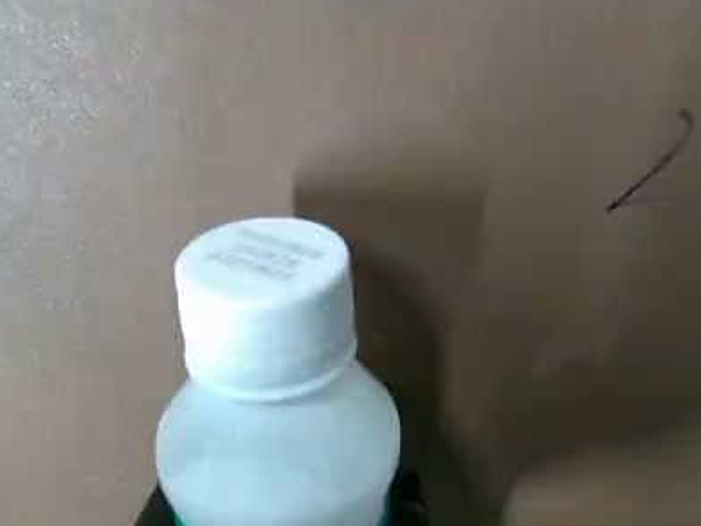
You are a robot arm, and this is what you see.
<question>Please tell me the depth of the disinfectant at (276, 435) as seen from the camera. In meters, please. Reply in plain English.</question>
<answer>The disinfectant at (276, 435) appears at a camera distance of 0.111 metres.</answer>
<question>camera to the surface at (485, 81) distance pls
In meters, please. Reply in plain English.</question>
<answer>In camera coordinates, the surface at (485, 81) has a depth of 0.115 metres.</answer>
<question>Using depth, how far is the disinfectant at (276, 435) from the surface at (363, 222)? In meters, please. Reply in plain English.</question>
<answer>The distance from the disinfectant at (276, 435) to the surface at (363, 222) is 0.043 metres.</answer>
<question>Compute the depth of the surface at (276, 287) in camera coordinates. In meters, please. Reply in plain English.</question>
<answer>The surface at (276, 287) appears at a camera distance of 0.106 metres.</answer>
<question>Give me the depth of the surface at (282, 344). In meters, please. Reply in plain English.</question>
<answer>The surface at (282, 344) appears at a camera distance of 0.106 metres.</answer>
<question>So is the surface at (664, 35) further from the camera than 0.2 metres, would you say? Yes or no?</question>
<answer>No</answer>
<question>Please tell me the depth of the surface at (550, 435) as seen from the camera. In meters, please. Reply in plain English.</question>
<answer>Measured from the camera, the surface at (550, 435) is 0.149 metres away.</answer>
